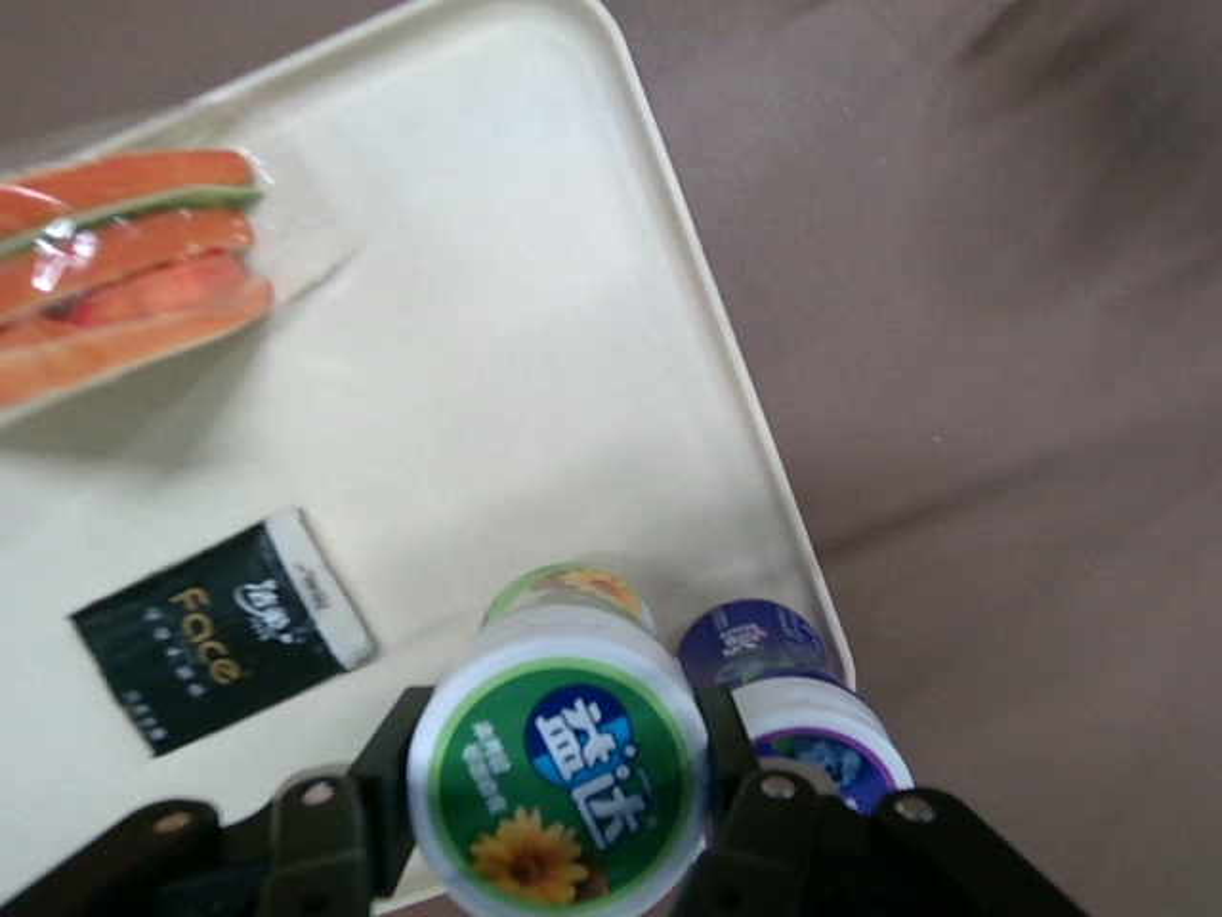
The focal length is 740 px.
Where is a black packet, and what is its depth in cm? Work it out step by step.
Location: (222, 635)
Opposite edges: (188, 559), (260, 709)
Apparent size = √((260 − 188)² + (709 − 559)²) = 166 px
Real size ≈ 5.2 cm
Depth = focal length × real size ÷ apparent size = 740 × 5.2 ÷ 166 = 23.2 cm
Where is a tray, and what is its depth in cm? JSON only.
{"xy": [510, 390], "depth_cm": 24.0}
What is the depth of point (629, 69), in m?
0.220
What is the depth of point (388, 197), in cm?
23.1
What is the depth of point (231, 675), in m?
0.227
